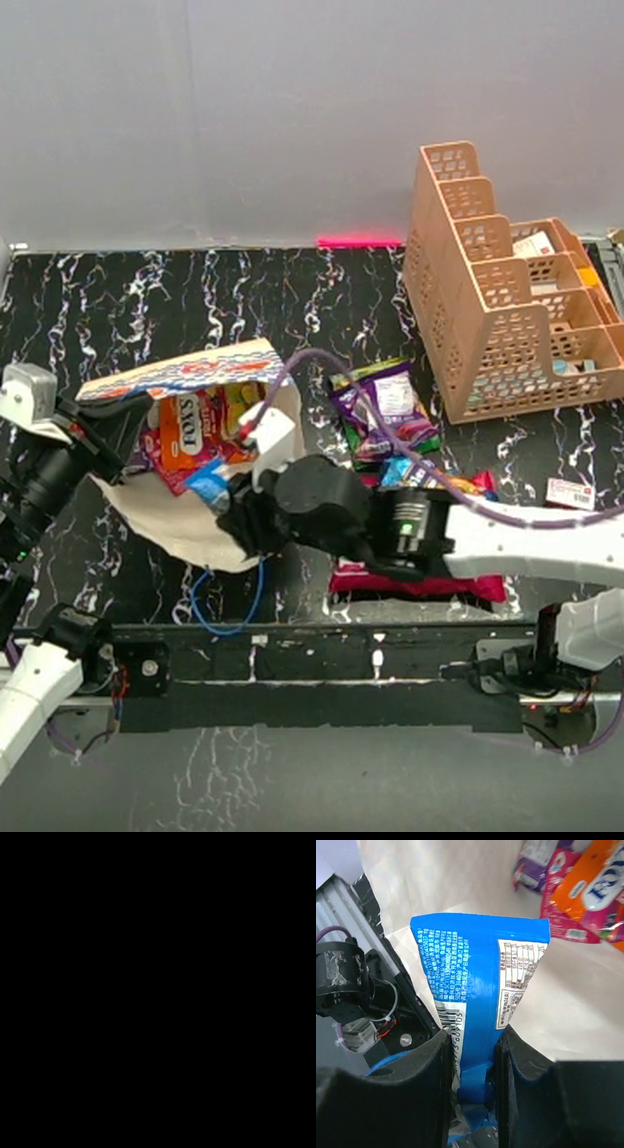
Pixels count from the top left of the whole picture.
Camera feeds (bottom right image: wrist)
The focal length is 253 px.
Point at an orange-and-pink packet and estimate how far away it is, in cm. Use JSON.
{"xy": [612, 885], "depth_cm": 29.6}
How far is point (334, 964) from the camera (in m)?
0.27
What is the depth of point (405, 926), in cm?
22.0
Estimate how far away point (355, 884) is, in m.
0.49
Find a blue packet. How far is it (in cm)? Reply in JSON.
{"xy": [478, 968], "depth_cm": 10.2}
